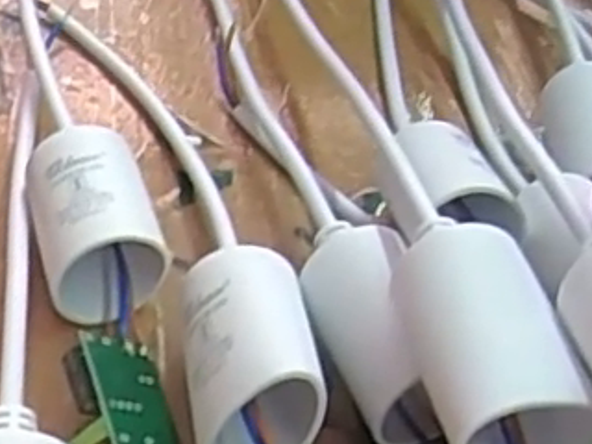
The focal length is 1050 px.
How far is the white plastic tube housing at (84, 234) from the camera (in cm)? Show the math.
Opposite edges: (52, 133), (115, 319)
Real size: about 4.8 cm
Apparent size = sqrt((115 - 52)^2 + (319 - 133)^2) = 196 px
Distance from the camera = focal length * real size / apparent size = 1050 * 4.8 / 196 = 25.7 cm
